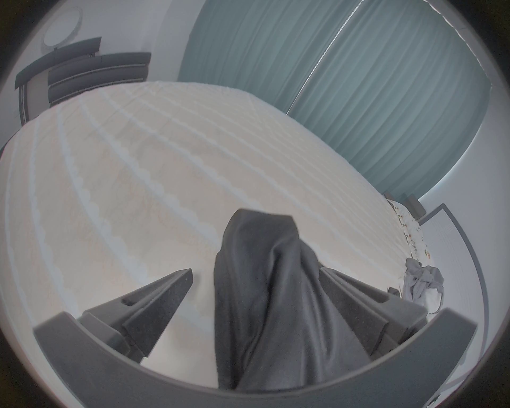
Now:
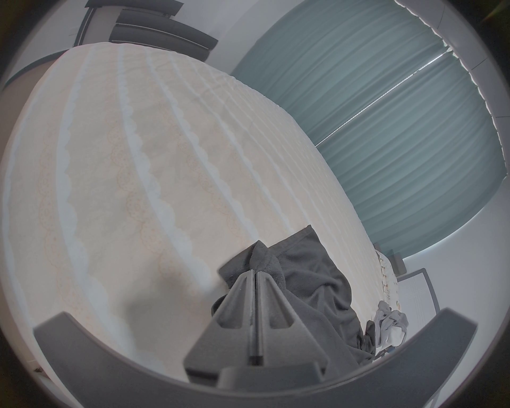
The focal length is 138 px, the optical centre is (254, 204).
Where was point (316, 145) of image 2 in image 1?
[287, 110]
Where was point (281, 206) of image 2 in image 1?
[197, 213]
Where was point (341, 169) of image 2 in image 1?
[323, 126]
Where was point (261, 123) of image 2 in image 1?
[186, 114]
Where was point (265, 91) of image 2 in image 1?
[217, 79]
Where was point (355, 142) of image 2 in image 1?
[327, 93]
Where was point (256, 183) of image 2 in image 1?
[154, 198]
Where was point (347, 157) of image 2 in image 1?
[325, 111]
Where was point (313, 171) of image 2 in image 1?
[277, 140]
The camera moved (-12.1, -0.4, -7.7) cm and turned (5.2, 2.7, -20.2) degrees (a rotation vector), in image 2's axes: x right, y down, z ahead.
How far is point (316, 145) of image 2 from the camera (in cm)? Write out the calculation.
Same point in image 1: (287, 110)
Lens distortion: too large to triangulate
Estimated depth ≈ 135.0 cm
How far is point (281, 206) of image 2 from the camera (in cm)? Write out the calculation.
Same point in image 1: (197, 213)
Lens distortion: small
Without the rotation = (197, 213) rotated by (-5.2, -2.7, 20.2) degrees = (187, 204)
Disparity in x = 187 − 281 = -94 px
Pixels from centre = 187 − 254 = -67 px
Depth = (focal length × move right − pixels from centre × move ahead) ÷ disparity = (138 × (-12.1) − (-67) × (-7.7)) ÷ (-94) = (-1669.8 − 515.9) ÷ (-94) = -2185.7 ÷ (-94) = 23.3 cm
